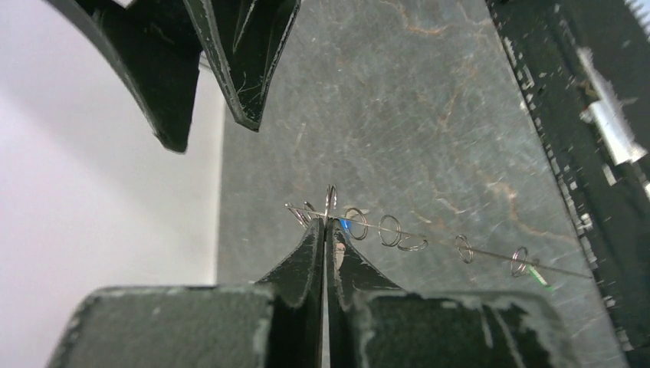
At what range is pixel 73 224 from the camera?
0.640 m

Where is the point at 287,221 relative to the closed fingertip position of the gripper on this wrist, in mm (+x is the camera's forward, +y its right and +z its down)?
(489, -80, 51)

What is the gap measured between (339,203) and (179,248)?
1.446ft

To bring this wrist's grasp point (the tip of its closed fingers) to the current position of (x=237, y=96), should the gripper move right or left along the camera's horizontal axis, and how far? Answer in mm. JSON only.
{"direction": "left", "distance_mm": 42}

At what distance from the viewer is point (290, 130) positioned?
705 mm

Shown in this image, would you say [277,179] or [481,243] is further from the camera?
[277,179]

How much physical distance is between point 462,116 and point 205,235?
660mm

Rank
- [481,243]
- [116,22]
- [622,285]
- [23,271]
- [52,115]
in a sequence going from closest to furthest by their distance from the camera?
[116,22]
[622,285]
[481,243]
[23,271]
[52,115]

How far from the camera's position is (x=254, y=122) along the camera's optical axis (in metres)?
0.165

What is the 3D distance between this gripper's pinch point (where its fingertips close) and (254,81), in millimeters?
81

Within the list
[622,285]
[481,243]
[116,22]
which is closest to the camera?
[116,22]

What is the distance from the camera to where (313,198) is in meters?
0.602

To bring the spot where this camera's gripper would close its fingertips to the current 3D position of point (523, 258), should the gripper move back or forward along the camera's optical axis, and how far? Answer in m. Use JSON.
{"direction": "forward", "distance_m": 0.202}

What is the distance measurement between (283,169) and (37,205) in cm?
46.0

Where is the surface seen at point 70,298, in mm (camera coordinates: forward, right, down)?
(598, -474, 207)

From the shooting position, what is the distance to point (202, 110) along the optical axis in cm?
94.6

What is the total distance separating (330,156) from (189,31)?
0.397m

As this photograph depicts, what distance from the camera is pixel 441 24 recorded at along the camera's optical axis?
49.8 centimetres

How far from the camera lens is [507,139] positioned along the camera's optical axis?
0.391 meters

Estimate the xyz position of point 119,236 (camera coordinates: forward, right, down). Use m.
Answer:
(0.688, -0.442, 0.107)

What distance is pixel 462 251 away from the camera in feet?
1.304

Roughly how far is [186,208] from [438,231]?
628mm

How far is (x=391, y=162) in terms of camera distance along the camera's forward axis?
502 mm

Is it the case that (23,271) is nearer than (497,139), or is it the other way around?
(497,139)

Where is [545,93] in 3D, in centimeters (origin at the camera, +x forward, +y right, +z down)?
(37.4, 24.5, -10.5)

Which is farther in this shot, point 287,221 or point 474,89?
point 287,221

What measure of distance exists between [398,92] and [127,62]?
16.39 inches
